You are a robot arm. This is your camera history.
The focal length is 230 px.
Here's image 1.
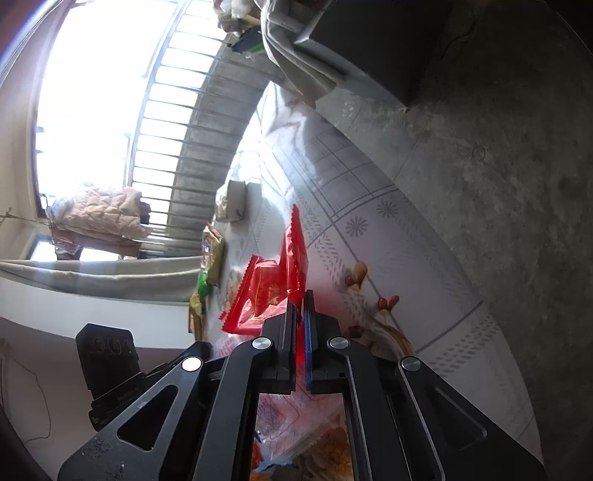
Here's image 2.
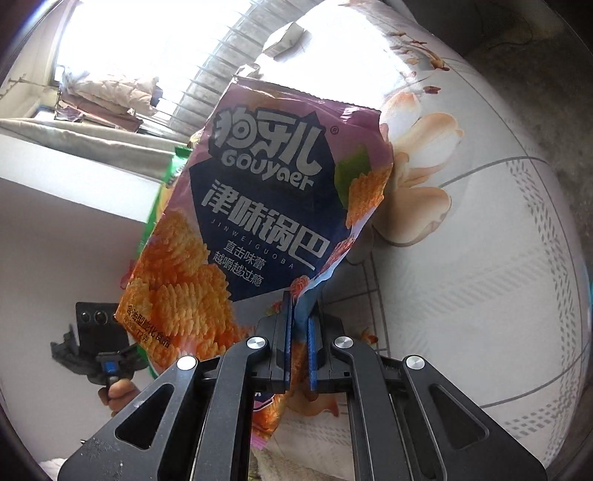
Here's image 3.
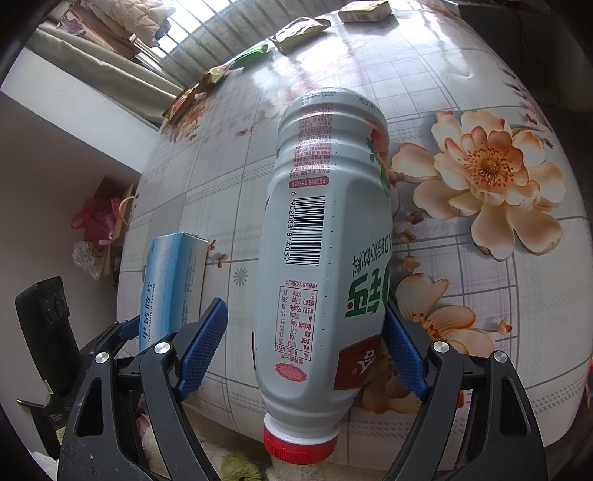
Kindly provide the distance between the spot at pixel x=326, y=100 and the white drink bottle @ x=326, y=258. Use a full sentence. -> A string stretched from the spot at pixel x=326, y=100 to the white drink bottle @ x=326, y=258 would measure 77 mm.
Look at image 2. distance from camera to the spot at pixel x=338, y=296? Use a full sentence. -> The distance between the lens and the spot at pixel x=338, y=296 is 173 mm.
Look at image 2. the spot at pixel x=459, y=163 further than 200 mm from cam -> nope
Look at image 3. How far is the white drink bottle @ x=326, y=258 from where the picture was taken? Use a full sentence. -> Looking through the camera, the white drink bottle @ x=326, y=258 is about 80 mm away.
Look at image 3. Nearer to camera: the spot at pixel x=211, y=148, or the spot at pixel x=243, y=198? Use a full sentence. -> Of the two, the spot at pixel x=211, y=148 and the spot at pixel x=243, y=198, the one nearest the camera is the spot at pixel x=243, y=198.
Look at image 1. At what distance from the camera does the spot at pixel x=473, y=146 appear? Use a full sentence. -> The distance between the lens and the spot at pixel x=473, y=146 is 425 mm.
